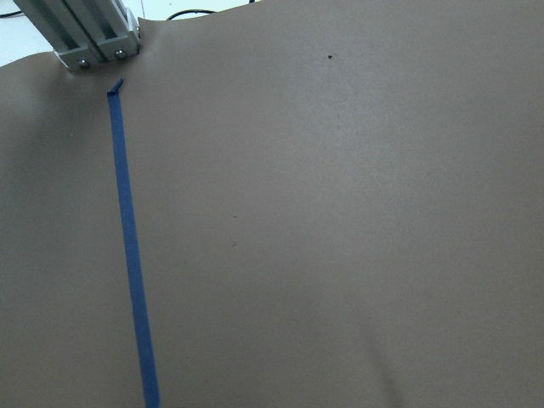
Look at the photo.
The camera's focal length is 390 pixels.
### i need the depth for the spot at pixel (x=456, y=388)
Measure in m. Just the number.
0.242

### Quick one: depth of the spot at pixel (x=184, y=87) (m)? Just the number.
0.333

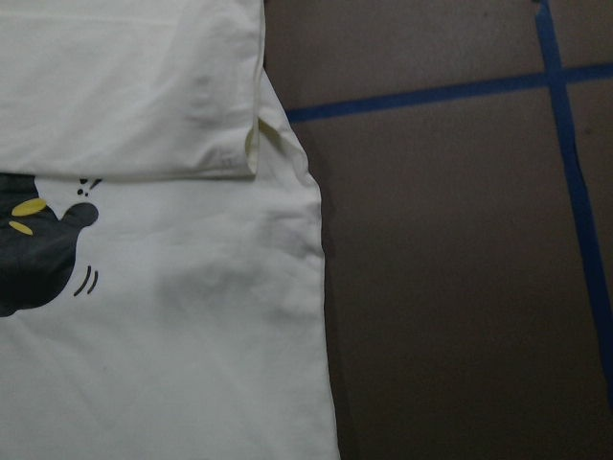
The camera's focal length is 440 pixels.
### i need the depth for the spot at pixel (x=137, y=318)
Measure in m. Just the number.
0.282

### Quick one: depth of the spot at pixel (x=224, y=442) (m)? Just the number.
0.259

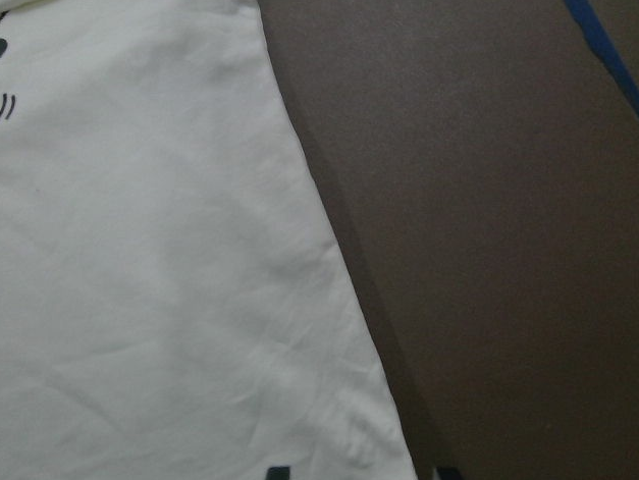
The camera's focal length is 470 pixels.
### i need the depth for the spot at pixel (x=42, y=392)
Measure in m. Just the number.
0.228

### Quick one: depth of the spot at pixel (x=203, y=116) (m)? Just the number.
0.248

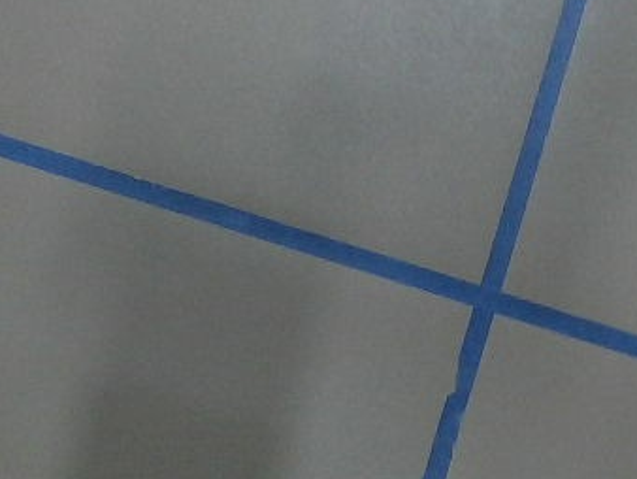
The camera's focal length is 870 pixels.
### i need the depth for the spot at pixel (x=566, y=195)
Measure in m. Just the number.
0.396

### Quick one: depth of the spot at pixel (x=545, y=193) (m)? Just the number.
0.397

